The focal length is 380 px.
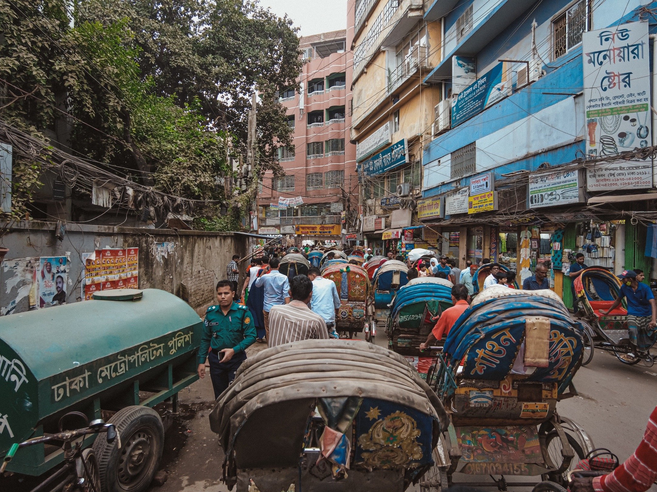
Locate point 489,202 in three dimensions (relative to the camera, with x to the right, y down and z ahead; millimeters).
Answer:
(6208, -1672, 14550)

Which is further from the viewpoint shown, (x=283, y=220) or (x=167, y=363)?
(x=283, y=220)

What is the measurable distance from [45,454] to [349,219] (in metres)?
31.9

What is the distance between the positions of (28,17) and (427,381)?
40.8 ft

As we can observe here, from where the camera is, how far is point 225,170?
1598 cm

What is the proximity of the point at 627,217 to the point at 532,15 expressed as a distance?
8.95 meters

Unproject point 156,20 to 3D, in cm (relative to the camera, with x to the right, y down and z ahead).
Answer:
(-860, -1128, 1887)

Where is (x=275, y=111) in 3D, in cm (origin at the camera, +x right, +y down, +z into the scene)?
(-330, -839, 2358)

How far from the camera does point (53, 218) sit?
9911 mm

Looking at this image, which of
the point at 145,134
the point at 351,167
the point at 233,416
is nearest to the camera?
the point at 233,416

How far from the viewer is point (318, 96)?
133ft

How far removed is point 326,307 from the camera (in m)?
6.11

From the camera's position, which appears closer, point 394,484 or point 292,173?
point 394,484

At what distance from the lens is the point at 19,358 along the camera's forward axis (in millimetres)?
2737

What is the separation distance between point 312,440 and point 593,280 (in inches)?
327

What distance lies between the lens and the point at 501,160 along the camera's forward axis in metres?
14.6

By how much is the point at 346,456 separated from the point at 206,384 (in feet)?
16.1

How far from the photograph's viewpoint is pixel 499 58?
16.1 m

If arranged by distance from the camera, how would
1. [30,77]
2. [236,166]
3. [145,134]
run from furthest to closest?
[236,166], [145,134], [30,77]

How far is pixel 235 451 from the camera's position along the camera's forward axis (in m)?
2.25

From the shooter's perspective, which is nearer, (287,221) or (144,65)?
(144,65)

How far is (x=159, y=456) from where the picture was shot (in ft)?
12.5

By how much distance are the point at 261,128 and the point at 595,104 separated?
18.8 meters
